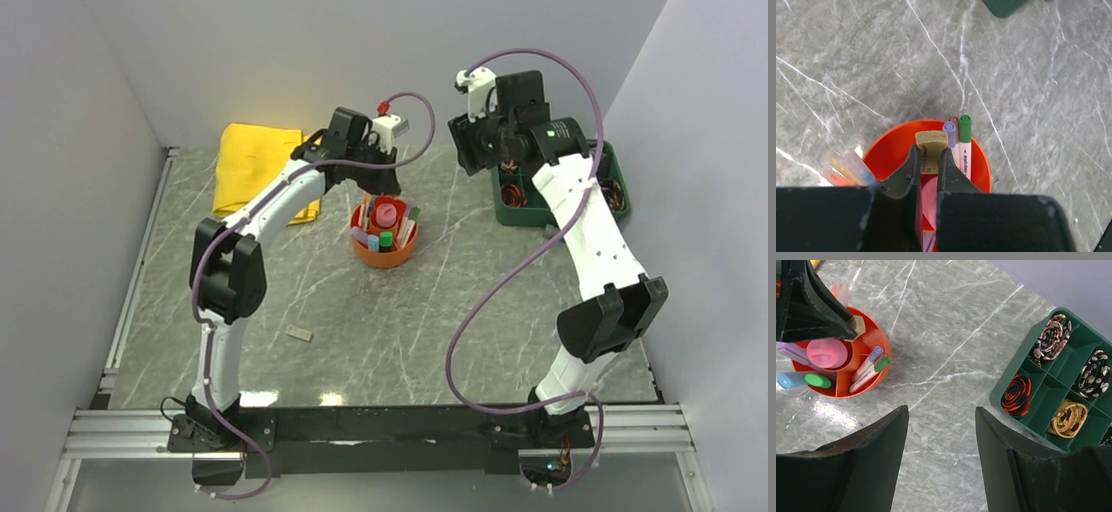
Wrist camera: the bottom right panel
How far is the mustard coil at (1066, 418) from the end effector fingertips (centimeters)? About 38.7 centimetres
How far is the dark green tray at (1046, 399) from the end effector fingertips (centimeters)? About 38.7 centimetres
How far is the pink cap at (827, 353) from the end effector fingertips (centimeters)? About 20.3 centimetres
How far is the orange-and-black coil at (1016, 394) from the end effector fingertips (centimeters)? About 30.8 centimetres
